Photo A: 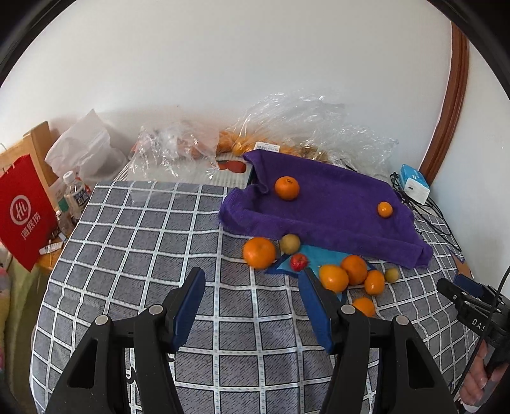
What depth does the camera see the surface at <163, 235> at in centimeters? 25.1 centimetres
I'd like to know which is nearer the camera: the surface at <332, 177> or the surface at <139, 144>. the surface at <139, 144>
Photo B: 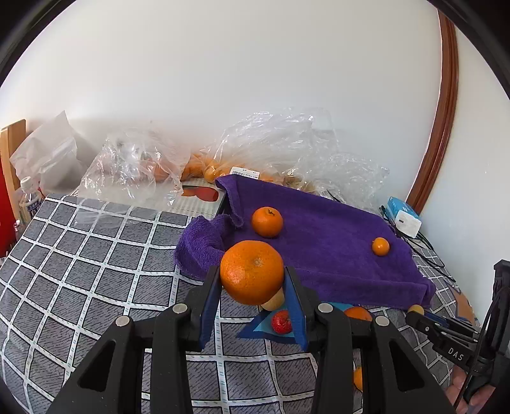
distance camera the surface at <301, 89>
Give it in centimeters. 37.3 centimetres
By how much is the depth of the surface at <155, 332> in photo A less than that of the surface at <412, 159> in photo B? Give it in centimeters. 42.3 centimetres
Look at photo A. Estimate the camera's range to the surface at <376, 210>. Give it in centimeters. 34.9 centimetres
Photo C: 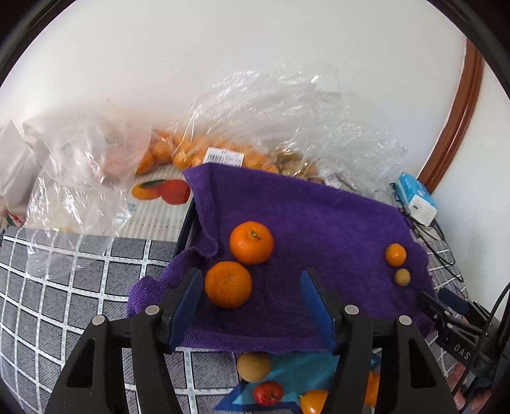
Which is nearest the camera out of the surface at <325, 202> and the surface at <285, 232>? the surface at <285, 232>
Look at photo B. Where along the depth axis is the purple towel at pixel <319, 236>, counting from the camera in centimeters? 30.1 centimetres
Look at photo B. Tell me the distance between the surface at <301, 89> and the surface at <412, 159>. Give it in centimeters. 46.1 centimetres
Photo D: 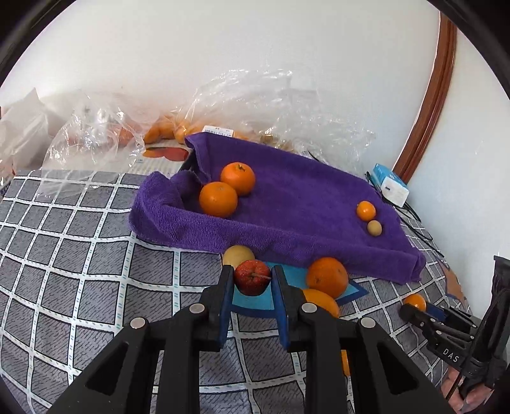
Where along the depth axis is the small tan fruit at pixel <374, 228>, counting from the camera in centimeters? 25.5 centimetres
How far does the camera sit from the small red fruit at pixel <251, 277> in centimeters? 10.9 centimetres
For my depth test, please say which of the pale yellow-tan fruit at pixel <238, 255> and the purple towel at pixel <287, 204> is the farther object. the purple towel
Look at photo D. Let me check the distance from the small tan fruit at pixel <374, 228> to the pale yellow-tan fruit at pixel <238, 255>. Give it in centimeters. 22.2 centimetres
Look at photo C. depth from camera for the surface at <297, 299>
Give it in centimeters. 17.6 centimetres
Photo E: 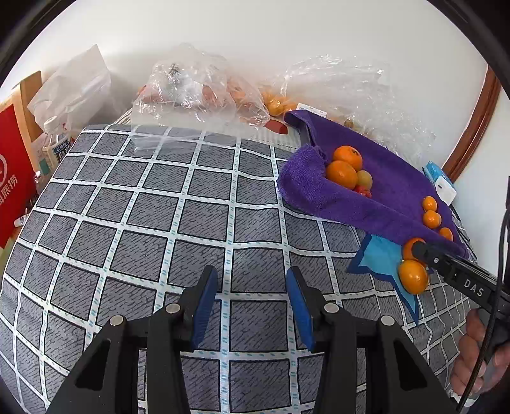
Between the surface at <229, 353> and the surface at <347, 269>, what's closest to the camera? the surface at <229, 353>
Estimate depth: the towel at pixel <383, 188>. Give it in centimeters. 25.2 centimetres
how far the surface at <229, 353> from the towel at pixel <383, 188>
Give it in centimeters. 29.6 centimetres
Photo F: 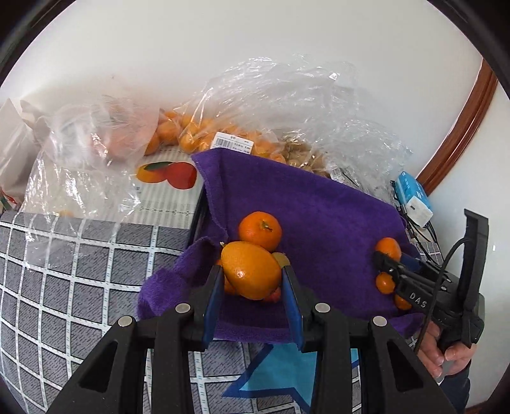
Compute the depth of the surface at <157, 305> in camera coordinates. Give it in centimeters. 11.1 centimetres
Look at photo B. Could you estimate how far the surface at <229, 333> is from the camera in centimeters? 14.6 centimetres
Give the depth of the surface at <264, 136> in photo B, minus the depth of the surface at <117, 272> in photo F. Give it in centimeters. 24.9 centimetres
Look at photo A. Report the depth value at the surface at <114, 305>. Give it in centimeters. 16.4 centimetres
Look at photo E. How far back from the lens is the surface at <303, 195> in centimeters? 17.0 centimetres
